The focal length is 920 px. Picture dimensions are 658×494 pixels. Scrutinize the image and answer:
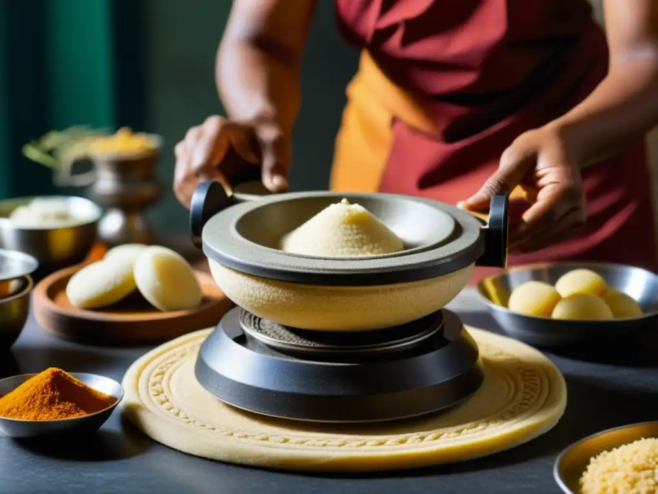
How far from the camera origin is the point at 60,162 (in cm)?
237

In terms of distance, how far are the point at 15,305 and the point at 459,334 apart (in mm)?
540

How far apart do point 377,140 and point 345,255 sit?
96 cm

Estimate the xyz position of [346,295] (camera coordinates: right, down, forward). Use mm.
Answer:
(17, 46, 867)

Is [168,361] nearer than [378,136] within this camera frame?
Yes

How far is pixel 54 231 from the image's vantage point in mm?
1591

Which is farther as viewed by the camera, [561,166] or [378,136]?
[378,136]

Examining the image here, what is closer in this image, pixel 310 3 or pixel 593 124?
pixel 593 124

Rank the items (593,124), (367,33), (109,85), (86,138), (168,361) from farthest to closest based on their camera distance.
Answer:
(109,85) > (86,138) > (367,33) > (593,124) > (168,361)

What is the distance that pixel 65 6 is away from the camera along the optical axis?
9.50 ft

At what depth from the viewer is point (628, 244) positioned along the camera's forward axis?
1709mm

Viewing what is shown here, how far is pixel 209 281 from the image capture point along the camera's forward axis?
1397 millimetres

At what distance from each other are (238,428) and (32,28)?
2.27 meters

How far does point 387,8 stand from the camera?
165cm

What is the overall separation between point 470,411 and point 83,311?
575 millimetres

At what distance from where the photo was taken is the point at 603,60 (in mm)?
1708

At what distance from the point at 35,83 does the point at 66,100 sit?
0.11m

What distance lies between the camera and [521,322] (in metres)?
1.16

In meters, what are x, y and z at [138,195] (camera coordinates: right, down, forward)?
(-0.44, -0.12, 2.13)

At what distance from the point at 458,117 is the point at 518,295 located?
1.82 feet

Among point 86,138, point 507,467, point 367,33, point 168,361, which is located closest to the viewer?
point 507,467

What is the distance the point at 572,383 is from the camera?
108cm

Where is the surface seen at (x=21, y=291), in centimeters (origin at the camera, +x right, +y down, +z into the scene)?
(-39, 6, 116)
